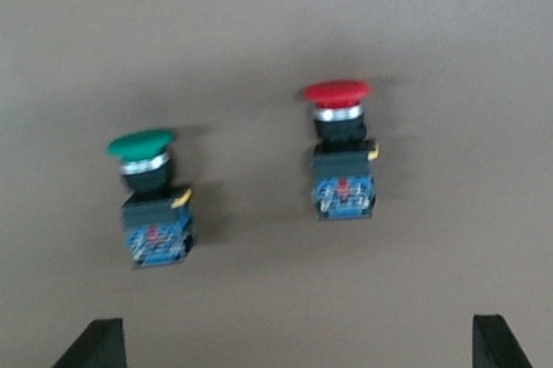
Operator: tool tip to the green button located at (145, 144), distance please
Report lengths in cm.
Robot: 22.0
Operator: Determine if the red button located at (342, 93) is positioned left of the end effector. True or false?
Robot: False.
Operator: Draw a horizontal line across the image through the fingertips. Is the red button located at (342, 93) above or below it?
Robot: Above.
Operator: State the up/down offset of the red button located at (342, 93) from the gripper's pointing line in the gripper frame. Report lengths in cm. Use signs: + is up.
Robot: 4.9
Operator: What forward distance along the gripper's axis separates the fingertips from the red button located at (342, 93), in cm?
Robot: 18.6
